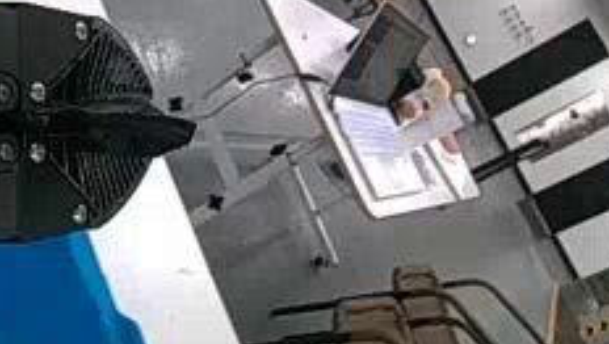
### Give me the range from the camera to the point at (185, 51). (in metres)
2.412 metres

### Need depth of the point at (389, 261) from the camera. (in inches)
121.2 inches

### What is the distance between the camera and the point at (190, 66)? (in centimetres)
239.3 centimetres

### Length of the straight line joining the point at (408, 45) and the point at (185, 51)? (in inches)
51.2 inches

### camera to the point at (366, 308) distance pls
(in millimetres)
1536 millimetres

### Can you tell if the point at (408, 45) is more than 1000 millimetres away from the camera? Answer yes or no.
yes

